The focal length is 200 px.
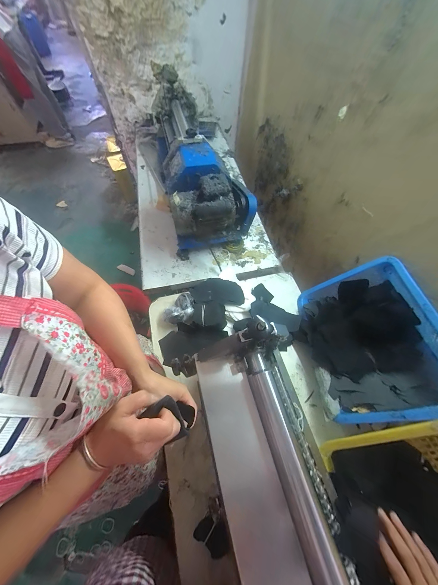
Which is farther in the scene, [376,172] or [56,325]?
[376,172]

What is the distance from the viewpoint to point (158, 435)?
9.86 inches

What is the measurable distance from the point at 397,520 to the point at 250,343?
16.10 inches

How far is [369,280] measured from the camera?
60.3 centimetres

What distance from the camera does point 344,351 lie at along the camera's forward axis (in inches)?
21.99

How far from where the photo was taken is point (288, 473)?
1.129 feet

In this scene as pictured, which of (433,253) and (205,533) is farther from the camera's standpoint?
(433,253)

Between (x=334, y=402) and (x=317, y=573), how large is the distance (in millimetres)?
295

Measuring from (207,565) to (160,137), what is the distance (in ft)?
4.929

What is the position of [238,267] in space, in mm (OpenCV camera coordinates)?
(73, -92, 752)

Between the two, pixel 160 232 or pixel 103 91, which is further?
pixel 103 91

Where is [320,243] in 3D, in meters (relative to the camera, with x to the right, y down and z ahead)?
(0.433, -0.209, 0.864)

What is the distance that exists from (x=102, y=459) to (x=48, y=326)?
18.2cm

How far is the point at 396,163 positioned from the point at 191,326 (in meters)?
0.709

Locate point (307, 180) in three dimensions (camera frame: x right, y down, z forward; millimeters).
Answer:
(380, -479, 869)

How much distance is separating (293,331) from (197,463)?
440 mm

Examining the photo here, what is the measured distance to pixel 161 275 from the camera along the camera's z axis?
0.730 metres

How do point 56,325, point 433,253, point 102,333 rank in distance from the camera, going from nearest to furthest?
point 56,325
point 102,333
point 433,253

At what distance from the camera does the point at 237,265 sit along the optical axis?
0.755 m

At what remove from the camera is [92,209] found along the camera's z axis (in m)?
1.893

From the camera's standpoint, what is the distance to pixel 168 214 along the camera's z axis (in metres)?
0.868

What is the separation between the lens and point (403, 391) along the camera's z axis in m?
0.475

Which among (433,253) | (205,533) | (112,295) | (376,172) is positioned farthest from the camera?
(376,172)
